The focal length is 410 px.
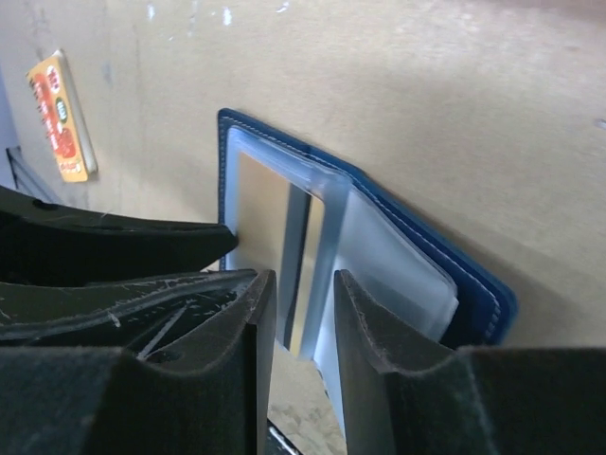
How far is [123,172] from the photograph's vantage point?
323 mm

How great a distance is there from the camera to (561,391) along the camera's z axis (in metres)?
0.031

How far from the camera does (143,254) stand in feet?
0.594

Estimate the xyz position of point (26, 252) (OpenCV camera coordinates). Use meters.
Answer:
(-0.105, 0.010, 0.156)

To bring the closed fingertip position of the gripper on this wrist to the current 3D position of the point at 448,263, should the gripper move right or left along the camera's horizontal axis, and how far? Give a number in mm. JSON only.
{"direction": "right", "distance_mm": 46}

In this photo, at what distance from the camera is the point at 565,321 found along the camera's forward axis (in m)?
0.116

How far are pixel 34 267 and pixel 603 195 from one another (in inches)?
7.55

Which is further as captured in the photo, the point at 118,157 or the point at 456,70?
the point at 118,157

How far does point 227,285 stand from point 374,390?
112 millimetres

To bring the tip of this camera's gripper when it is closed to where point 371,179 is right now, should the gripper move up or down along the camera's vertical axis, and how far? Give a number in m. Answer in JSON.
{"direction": "up", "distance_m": 0.035}

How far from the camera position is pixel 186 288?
150 mm

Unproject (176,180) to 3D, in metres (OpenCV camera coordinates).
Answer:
(-0.080, -0.030, 0.263)

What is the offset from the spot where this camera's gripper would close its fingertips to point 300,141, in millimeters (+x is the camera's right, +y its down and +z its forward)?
(-1, -53, 22)

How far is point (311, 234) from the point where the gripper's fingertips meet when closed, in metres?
0.021

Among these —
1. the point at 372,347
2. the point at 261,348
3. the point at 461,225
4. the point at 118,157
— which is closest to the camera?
the point at 372,347

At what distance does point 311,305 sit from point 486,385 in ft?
0.487

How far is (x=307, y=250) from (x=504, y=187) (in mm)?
79

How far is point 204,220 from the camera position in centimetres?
25.2

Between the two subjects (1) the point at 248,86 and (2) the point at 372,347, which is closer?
(2) the point at 372,347

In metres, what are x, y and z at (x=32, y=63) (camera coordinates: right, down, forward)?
(-0.270, -0.164, 0.413)

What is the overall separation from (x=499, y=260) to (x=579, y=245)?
2.2 cm

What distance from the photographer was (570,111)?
101 millimetres

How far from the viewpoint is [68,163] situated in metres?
0.382

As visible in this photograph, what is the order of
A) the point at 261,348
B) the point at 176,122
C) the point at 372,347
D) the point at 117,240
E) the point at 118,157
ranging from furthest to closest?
the point at 118,157, the point at 176,122, the point at 117,240, the point at 261,348, the point at 372,347

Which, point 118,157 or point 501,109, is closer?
point 501,109

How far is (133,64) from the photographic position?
262 mm

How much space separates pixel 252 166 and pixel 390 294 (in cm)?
8.3
